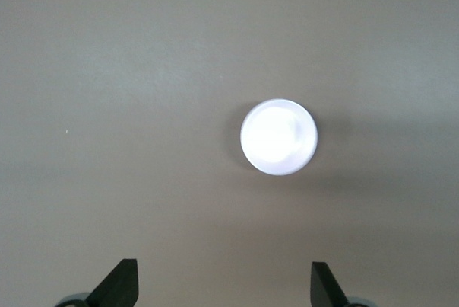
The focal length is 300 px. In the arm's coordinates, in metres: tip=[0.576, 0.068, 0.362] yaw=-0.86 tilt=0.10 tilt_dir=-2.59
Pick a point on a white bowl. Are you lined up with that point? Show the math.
White bowl: pixel (279, 129)
Going straight down, the gripper lands at: (241, 162)
Error right in the picture ≈ 0.065 m
Error up in the picture ≈ 0.059 m
Picture right, in the arm's axes = (cos(yaw), sin(yaw)) = (cos(-0.86), sin(-0.86)) = (0.652, -0.758)
Picture up, in the arm's axes = (-sin(yaw), cos(yaw)) = (0.758, 0.652)
Move = error right · picture right + error up · picture up = 0.065 · (0.652, -0.758) + 0.059 · (0.758, 0.652) = (0.087, -0.011) m
Goal = tip + move = (0.576, 0.068) + (0.087, -0.011) = (0.663, 0.057) m
Distance to move = √(0.087² + (-0.011)²) = 0.088 m
Lined up (within 0.02 m)? 0.088 ≥ 0.02, so no
